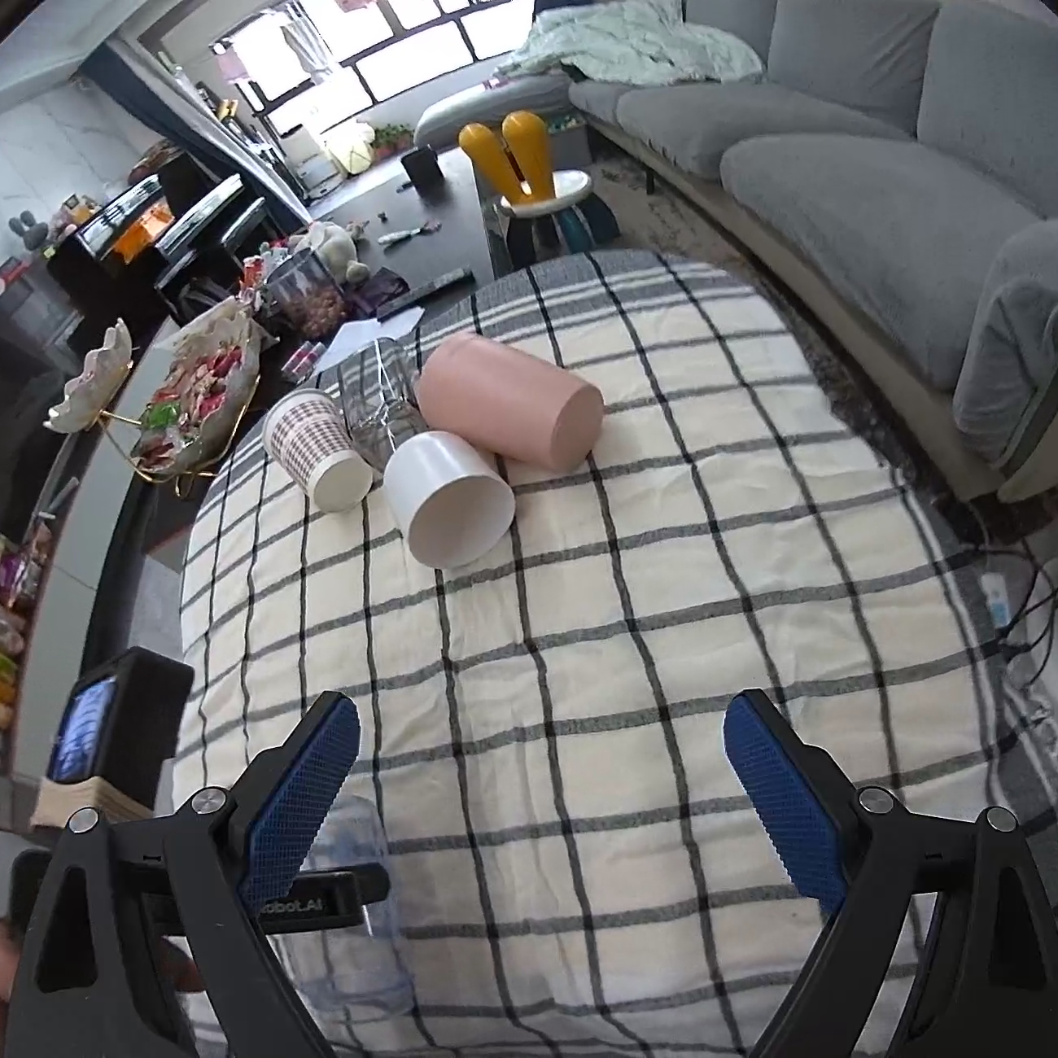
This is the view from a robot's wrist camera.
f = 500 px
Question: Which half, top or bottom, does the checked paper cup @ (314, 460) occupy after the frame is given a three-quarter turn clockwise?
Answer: bottom

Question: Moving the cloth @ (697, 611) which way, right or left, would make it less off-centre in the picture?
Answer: left

